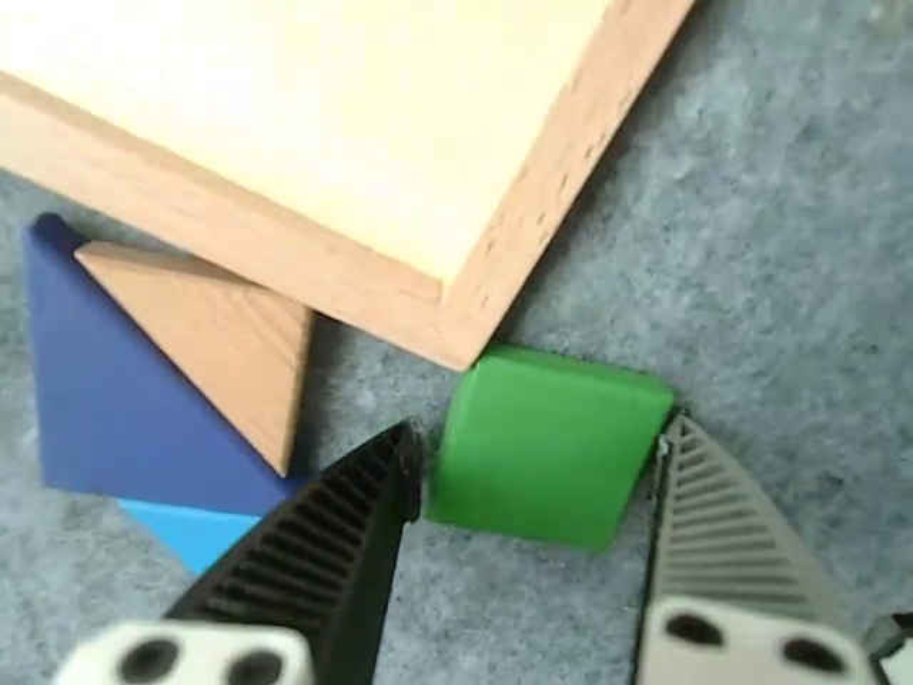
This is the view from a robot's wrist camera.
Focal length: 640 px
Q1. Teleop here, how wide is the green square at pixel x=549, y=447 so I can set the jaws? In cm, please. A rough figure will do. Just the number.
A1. 4

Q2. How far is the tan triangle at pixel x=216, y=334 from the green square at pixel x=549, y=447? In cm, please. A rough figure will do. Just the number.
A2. 6

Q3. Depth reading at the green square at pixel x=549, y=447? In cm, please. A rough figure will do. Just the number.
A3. 11

